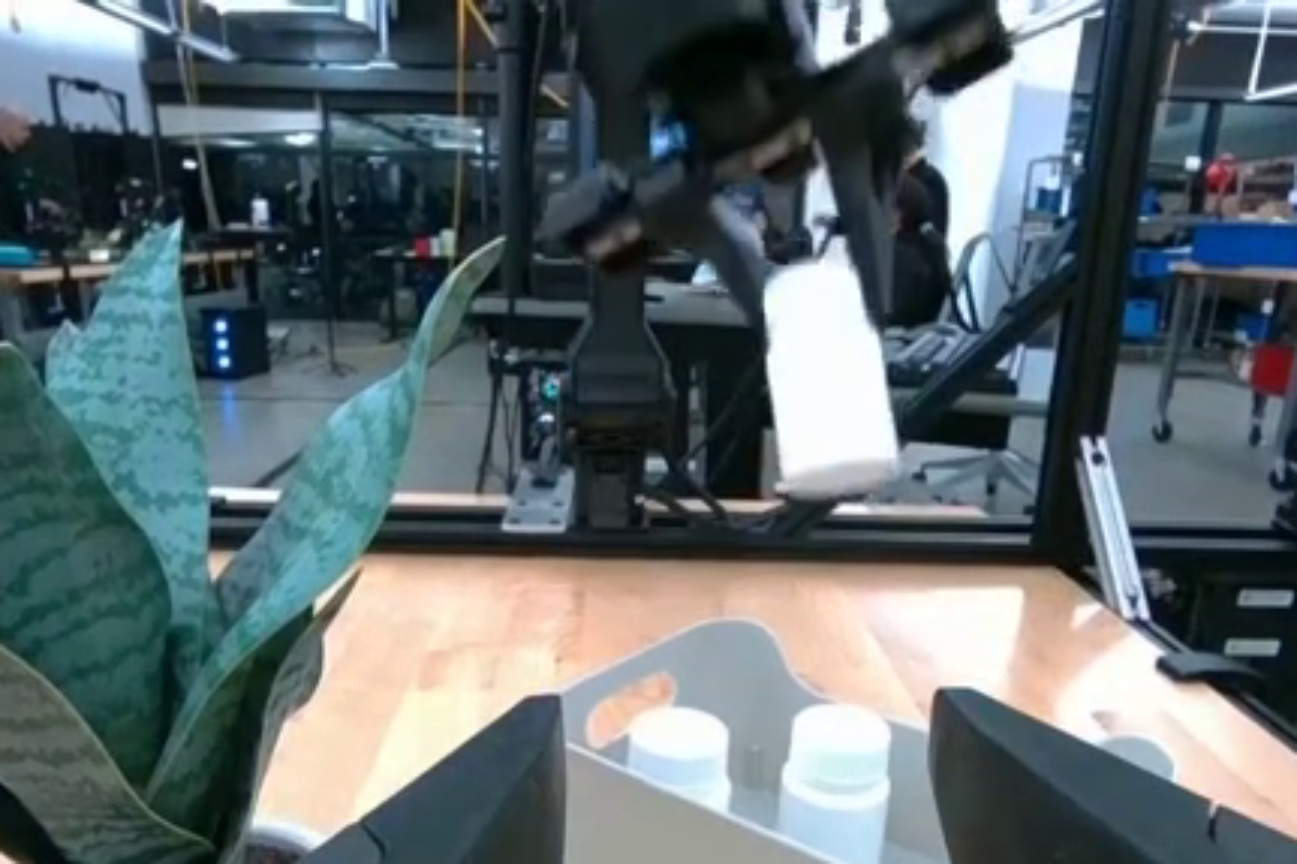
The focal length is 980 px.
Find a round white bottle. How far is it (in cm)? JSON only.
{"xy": [835, 796], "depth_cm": 35.3}
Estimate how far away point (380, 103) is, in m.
4.68
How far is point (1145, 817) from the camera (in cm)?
7.2
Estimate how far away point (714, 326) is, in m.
1.28
